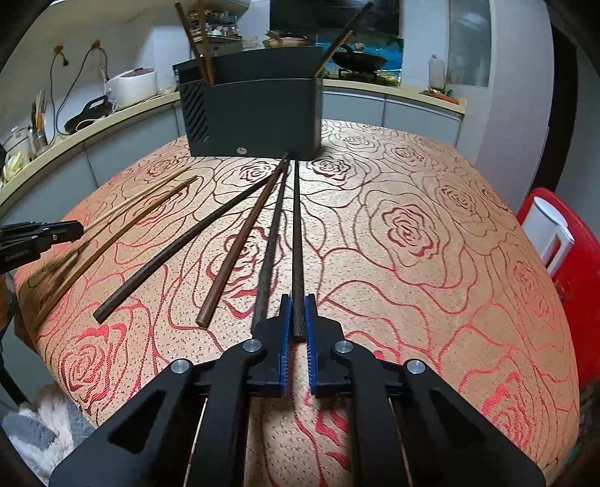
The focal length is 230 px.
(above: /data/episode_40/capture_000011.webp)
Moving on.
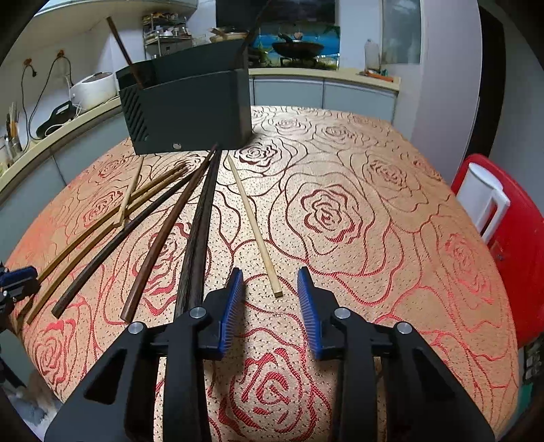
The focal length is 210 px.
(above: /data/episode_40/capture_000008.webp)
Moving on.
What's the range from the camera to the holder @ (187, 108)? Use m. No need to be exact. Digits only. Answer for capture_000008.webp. 0.24
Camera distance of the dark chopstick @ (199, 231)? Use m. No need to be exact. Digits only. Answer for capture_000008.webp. 0.16
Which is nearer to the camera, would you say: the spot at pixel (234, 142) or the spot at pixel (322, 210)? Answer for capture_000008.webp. spot at pixel (322, 210)
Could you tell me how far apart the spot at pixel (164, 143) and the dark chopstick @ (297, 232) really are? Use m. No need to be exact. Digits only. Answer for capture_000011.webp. 0.89
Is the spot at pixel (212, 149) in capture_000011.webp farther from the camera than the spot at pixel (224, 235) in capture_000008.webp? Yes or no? yes
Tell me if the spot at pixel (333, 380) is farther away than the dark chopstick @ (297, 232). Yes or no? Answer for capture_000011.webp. no
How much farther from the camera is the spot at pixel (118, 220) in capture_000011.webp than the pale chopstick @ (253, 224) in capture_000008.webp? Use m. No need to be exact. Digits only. 0.04
